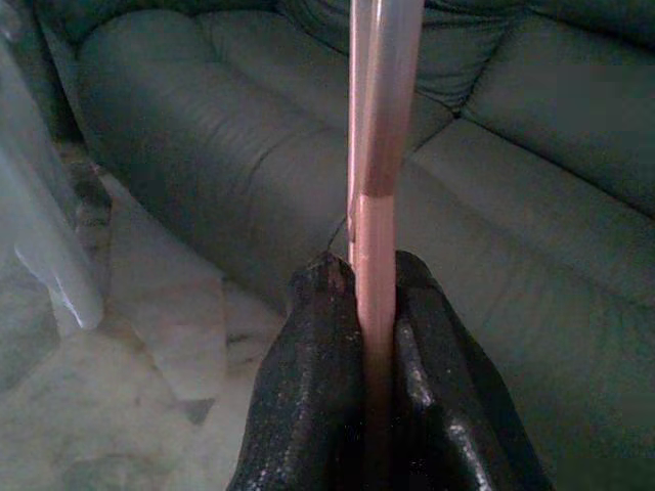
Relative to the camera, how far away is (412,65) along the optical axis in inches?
2.46

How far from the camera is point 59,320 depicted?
2.577 ft

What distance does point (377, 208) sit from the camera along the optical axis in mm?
66

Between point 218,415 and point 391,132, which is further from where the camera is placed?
point 218,415

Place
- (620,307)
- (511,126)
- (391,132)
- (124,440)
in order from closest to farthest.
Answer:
1. (391,132)
2. (620,307)
3. (124,440)
4. (511,126)

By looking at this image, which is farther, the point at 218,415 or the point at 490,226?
the point at 218,415

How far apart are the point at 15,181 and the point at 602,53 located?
102.6 centimetres

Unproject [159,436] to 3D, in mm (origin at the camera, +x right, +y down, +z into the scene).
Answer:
(-287, 328, 702)

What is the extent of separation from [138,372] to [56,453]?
0.534ft

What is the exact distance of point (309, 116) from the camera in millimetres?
658

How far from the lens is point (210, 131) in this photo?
0.598 metres

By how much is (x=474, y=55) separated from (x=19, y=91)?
31.57 inches

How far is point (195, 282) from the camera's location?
0.903 m

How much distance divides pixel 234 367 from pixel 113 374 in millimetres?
216

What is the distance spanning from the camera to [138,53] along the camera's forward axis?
64.6 cm

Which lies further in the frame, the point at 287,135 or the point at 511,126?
the point at 511,126

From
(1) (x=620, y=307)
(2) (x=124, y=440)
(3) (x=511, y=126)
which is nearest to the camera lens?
(1) (x=620, y=307)

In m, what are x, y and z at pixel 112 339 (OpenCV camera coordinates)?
(-0.412, 0.183, 0.787)

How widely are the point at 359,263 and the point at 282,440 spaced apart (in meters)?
0.028

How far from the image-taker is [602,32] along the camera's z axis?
81.8 cm

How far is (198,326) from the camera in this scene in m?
0.843

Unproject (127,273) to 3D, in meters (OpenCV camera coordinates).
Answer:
(-0.427, 0.065, 0.878)

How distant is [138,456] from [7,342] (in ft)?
1.056
